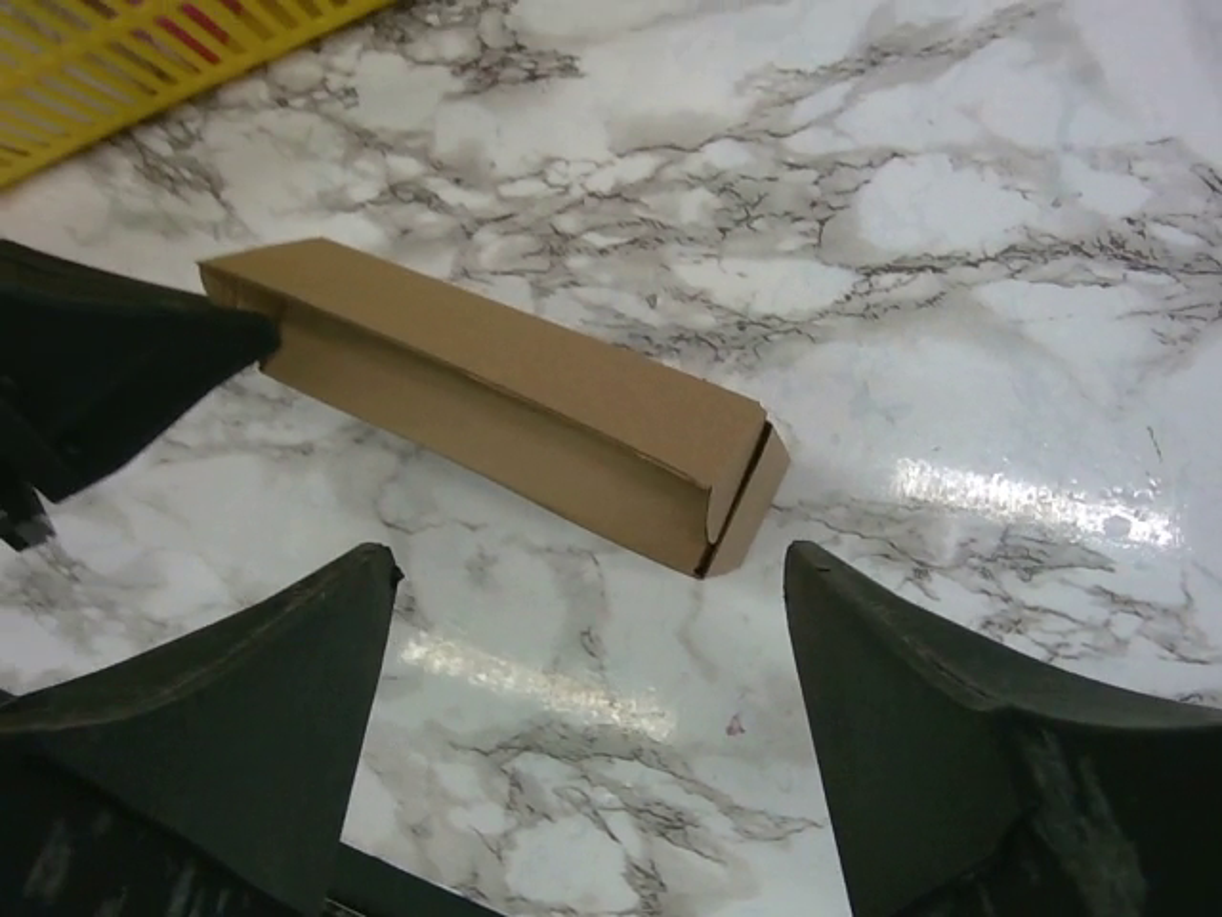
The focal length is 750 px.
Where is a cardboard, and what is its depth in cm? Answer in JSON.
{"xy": [652, 457], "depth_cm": 19.7}
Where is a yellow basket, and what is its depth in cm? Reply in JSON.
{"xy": [90, 67], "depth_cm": 36.3}
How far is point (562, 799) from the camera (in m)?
0.32
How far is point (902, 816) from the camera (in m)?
0.09
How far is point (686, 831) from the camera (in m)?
0.30
